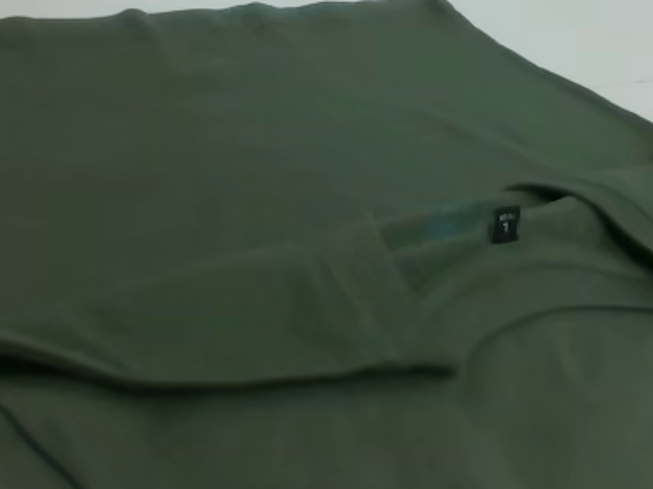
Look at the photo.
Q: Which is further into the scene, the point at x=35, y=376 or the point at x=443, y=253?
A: point at x=443, y=253
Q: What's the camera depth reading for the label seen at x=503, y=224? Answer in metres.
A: 0.46
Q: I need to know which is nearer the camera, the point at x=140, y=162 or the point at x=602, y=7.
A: point at x=140, y=162
